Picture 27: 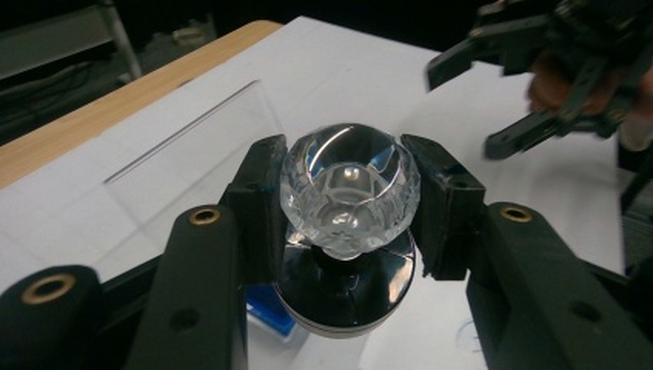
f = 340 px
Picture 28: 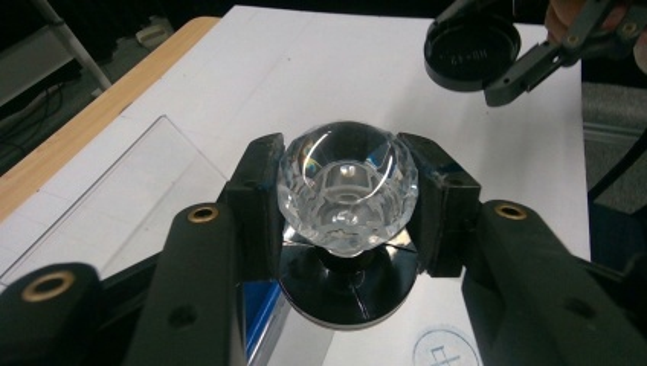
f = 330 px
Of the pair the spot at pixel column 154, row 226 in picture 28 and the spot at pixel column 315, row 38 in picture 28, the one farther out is the spot at pixel column 315, row 38 in picture 28.
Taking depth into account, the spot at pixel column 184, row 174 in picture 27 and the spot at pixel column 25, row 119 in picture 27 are 177 cm apart.
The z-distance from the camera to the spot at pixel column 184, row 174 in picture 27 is 23 cm.
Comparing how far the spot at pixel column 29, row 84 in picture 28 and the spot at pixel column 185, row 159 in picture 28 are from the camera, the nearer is the spot at pixel column 185, row 159 in picture 28.
